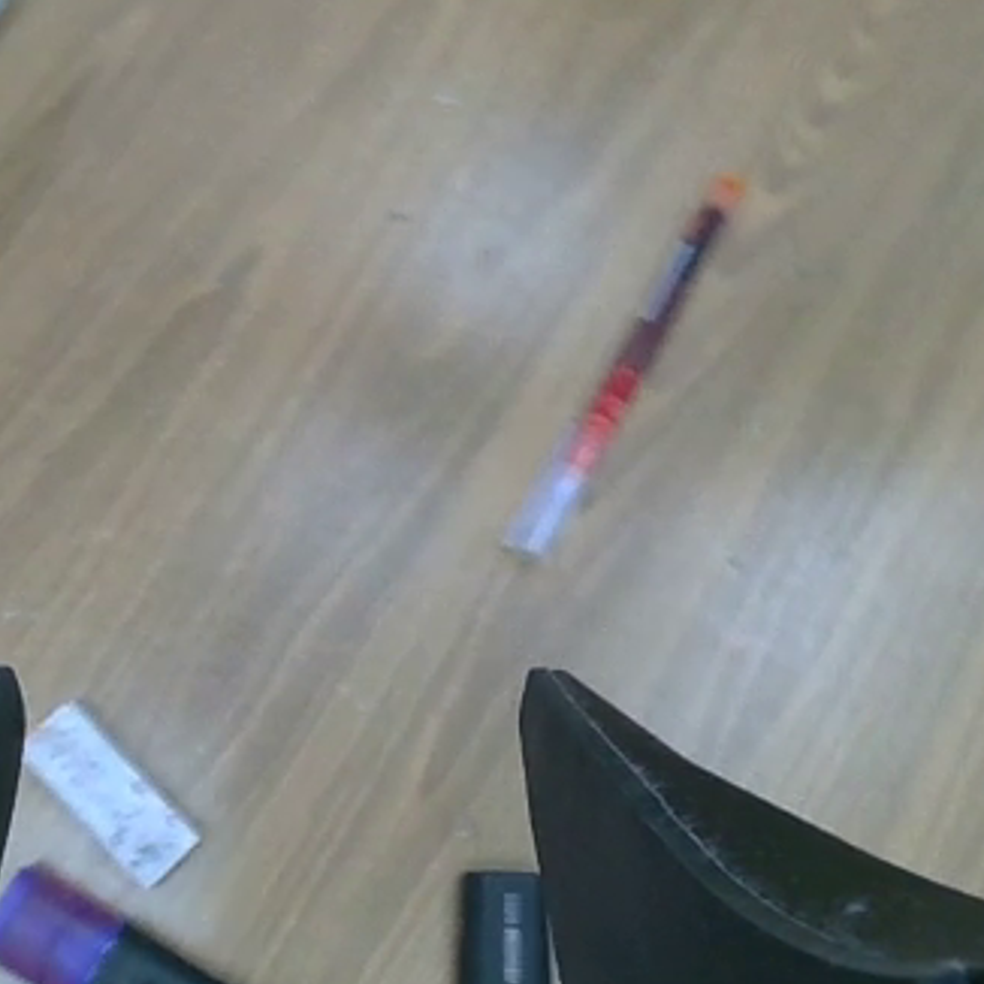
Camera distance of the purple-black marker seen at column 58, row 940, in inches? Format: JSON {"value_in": 12}
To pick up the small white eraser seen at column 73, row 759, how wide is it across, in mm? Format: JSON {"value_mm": 21}
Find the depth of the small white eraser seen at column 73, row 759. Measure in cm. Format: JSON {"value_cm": 33}
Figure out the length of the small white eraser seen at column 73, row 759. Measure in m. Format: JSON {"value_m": 0.05}
